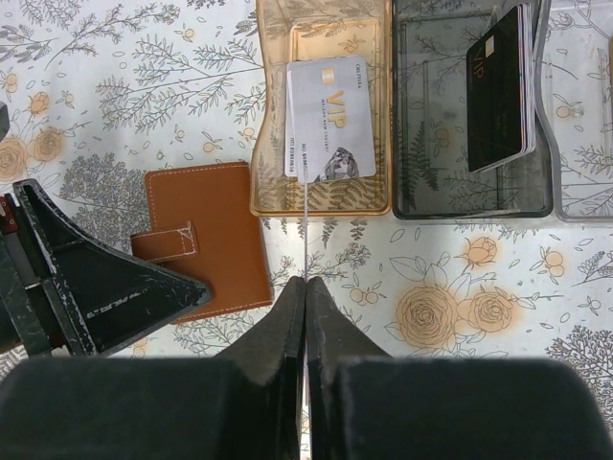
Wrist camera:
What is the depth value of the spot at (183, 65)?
About 13.0 inches.
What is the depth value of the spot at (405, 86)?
About 11.6 inches.
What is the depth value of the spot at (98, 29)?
About 13.8 inches.
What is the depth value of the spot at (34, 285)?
About 7.9 inches.
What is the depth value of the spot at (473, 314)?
About 10.7 inches.
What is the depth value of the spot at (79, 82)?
About 13.7 inches.
